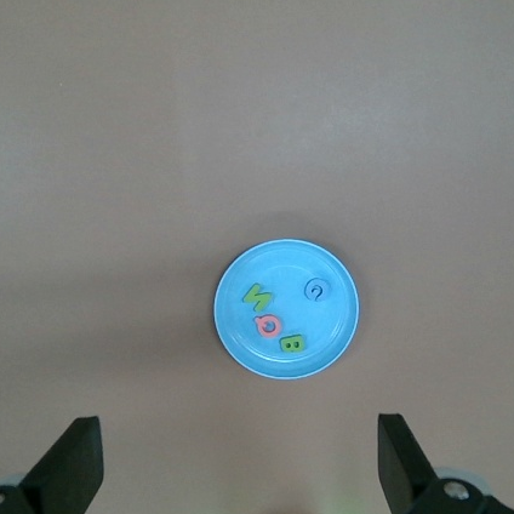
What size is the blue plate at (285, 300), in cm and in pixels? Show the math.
Actual span: about 19.8 cm
Edges: (215, 309), (358, 309)
Span in pixels = 358 - 215 = 143 px
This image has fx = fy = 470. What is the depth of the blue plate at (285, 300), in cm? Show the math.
Distance = focal length * actual span / span in pixels = 470 * 19.8 / 143 = 65.1 cm
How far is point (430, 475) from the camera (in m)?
0.11
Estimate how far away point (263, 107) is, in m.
0.63
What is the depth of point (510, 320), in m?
0.68
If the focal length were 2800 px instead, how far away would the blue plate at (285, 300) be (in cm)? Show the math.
Distance = focal length * actual span / span in pixels = 2800 * 19.8 / 143 = 387.7 cm
